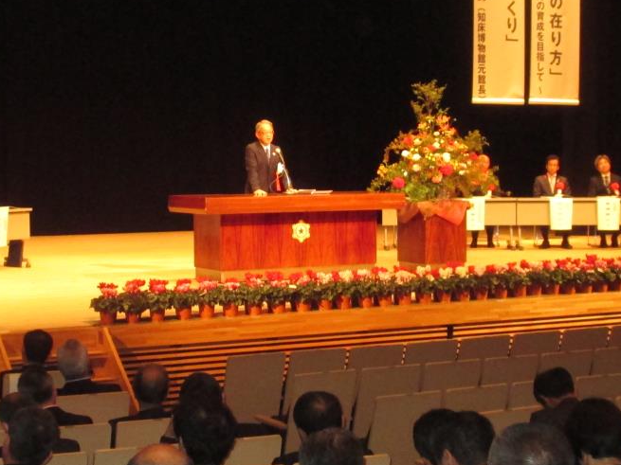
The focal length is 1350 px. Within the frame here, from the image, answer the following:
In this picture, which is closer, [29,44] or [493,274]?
[493,274]

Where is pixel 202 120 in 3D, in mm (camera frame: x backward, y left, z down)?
(-16617, 1341, -1388)

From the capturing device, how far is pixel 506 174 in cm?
1855

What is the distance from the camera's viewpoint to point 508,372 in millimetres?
7423

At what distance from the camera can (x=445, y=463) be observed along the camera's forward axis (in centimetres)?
407

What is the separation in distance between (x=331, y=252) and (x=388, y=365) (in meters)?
4.00

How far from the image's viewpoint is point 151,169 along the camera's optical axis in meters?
16.5

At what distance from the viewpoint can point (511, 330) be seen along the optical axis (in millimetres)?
10583

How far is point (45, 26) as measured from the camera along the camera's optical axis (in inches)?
601

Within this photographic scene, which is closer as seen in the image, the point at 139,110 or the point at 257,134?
the point at 257,134

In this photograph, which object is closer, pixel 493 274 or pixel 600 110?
pixel 493 274

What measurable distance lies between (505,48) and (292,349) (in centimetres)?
391

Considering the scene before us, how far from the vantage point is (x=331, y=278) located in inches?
396

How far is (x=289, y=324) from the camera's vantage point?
31.2 feet

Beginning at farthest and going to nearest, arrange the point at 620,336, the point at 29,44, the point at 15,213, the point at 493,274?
the point at 29,44, the point at 15,213, the point at 493,274, the point at 620,336

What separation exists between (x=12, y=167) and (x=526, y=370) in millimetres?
9274

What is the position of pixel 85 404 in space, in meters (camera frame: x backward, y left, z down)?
(-6.45, 1.08, 0.82)

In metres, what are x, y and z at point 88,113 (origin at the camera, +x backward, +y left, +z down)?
(-15.85, 2.63, -1.42)

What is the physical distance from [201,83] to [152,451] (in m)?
13.1

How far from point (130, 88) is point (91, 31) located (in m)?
0.86

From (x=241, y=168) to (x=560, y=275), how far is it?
6926 mm

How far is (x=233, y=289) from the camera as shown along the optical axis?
955 cm

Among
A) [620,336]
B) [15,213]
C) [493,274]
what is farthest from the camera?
[15,213]
